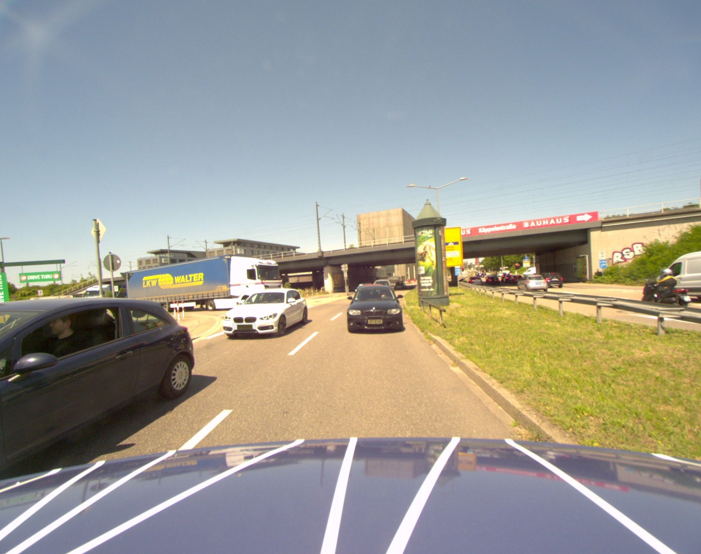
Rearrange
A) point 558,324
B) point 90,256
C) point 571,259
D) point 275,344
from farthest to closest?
1. point 571,259
2. point 558,324
3. point 275,344
4. point 90,256

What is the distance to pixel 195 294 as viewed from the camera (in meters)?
24.2

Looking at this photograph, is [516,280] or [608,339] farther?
[516,280]

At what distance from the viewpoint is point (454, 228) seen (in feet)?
76.3

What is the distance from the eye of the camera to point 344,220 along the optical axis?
6004cm

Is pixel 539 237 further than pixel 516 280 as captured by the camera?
No

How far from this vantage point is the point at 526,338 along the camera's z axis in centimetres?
756

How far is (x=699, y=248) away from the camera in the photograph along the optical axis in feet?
81.3

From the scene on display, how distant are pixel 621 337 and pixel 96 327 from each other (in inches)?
395

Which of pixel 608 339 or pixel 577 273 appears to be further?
pixel 577 273

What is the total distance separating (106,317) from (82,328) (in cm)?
32

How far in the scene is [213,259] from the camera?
913 inches

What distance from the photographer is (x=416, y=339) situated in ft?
28.1

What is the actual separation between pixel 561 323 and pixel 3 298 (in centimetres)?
2130

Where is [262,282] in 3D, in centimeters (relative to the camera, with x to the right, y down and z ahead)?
(-613, 43, 2115)

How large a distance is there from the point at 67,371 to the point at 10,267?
1479cm

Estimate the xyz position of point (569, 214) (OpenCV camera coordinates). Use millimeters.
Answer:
(24412, -6919, 33668)

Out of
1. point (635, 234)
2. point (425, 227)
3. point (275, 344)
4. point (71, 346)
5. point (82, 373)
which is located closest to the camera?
point (82, 373)

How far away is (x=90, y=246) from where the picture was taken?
6718 mm

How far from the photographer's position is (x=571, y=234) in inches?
1392

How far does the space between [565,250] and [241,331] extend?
47.8 metres

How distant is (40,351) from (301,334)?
24.4ft

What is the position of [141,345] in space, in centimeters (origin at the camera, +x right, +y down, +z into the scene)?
(-254, 83, 369)
